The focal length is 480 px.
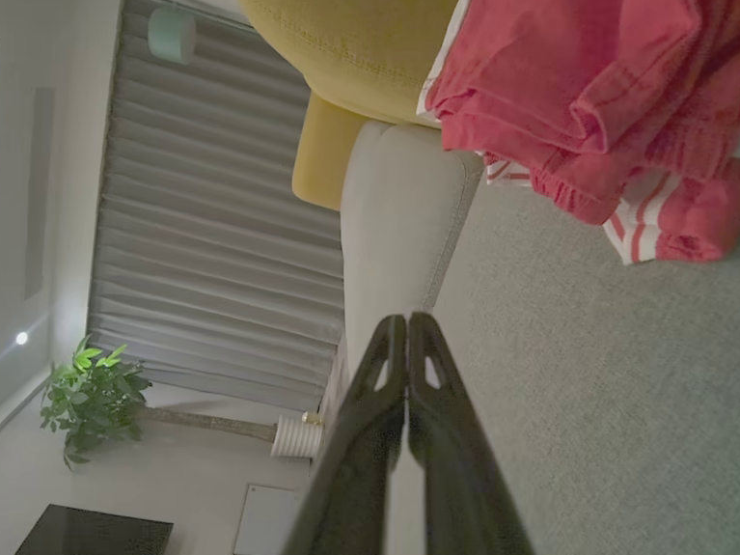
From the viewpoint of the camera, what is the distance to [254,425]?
370.3 centimetres

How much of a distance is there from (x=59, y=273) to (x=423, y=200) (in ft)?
12.86

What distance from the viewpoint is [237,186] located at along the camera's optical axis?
12.467 ft

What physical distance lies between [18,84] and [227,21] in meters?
1.35

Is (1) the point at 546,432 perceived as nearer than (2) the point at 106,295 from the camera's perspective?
Yes

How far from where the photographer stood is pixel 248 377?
14.147ft

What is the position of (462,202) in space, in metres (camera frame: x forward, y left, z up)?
(0.617, -0.121, 0.098)

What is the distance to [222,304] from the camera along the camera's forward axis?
4087 millimetres

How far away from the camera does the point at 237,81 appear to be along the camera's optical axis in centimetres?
356.1

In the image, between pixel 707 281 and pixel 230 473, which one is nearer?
pixel 707 281

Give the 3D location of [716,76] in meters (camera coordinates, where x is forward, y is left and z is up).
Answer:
(0.128, -0.099, 0.057)

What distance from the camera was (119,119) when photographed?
3.61 metres

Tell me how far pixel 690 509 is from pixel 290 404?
177.40 inches

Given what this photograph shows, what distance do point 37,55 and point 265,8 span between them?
131.23 inches

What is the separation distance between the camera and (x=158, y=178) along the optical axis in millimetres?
3747

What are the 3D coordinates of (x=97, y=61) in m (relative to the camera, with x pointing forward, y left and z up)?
(3.322, 1.825, 1.454)

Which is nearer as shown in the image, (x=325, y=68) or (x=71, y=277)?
(x=325, y=68)

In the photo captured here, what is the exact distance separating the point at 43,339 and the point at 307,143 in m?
2.68

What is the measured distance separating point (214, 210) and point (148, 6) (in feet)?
4.77

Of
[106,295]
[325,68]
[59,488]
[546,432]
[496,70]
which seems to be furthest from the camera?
[106,295]

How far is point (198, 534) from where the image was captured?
2.92 m

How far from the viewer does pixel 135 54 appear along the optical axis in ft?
11.41

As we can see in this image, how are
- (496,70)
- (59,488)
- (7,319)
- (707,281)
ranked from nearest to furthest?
1. (707,281)
2. (496,70)
3. (59,488)
4. (7,319)
